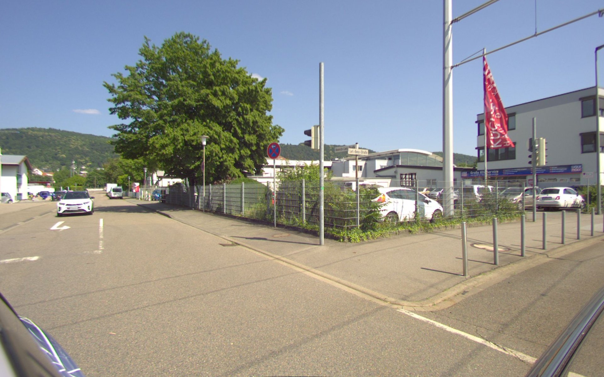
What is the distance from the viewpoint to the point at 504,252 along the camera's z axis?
23.9 feet

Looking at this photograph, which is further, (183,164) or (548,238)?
(183,164)

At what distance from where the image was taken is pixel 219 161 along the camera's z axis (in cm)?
1965

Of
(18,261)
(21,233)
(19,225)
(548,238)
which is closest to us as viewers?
(18,261)

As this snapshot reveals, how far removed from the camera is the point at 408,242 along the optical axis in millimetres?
8219

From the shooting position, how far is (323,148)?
25.0 feet

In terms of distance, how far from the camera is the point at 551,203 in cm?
1986

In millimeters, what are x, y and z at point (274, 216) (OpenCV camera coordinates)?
(-863, 1070, 11915)

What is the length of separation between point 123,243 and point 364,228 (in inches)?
273

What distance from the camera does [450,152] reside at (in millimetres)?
10998

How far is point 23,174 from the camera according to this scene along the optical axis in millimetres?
48566

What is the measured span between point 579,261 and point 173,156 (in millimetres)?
20874

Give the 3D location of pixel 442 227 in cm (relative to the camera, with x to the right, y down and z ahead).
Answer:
(471, 127, 1019)

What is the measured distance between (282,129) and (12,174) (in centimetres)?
4414

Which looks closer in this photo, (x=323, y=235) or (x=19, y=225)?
(x=323, y=235)

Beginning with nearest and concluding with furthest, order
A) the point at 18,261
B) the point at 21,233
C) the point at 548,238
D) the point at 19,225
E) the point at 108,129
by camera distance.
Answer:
the point at 18,261
the point at 548,238
the point at 21,233
the point at 19,225
the point at 108,129

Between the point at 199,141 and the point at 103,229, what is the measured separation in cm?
864

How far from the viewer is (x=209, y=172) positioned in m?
19.9

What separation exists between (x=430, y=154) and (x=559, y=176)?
4552 cm

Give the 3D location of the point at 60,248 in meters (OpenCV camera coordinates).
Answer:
(-6.38, 1.61, 8.46)

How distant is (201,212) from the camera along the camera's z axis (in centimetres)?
1946

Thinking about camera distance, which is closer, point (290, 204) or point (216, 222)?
point (290, 204)

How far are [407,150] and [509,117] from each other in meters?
63.7
